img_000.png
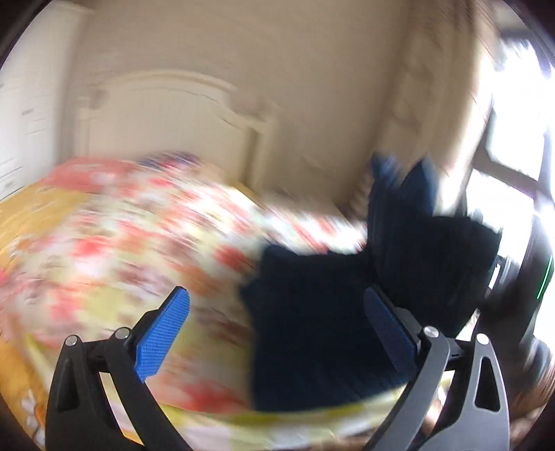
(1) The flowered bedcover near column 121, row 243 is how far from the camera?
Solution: 0.297 m
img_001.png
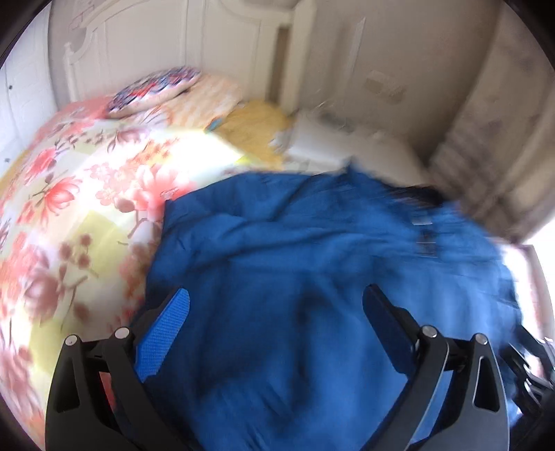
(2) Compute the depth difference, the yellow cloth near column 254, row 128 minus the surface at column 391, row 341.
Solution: 0.565 m
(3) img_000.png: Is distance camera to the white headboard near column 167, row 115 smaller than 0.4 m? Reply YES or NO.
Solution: NO
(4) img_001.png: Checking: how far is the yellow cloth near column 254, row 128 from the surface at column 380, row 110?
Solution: 0.571 m
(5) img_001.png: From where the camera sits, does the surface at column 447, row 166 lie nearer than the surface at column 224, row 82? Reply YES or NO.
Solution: YES
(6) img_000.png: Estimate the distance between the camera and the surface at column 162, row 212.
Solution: 0.413 m
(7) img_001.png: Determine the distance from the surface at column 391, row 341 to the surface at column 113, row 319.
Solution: 0.201 m
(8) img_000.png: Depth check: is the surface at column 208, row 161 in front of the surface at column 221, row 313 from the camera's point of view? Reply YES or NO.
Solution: NO
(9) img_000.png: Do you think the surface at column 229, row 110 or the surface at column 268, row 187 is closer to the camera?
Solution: the surface at column 229, row 110
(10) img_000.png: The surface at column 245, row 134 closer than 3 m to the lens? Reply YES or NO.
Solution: YES
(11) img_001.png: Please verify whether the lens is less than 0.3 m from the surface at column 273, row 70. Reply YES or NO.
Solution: NO
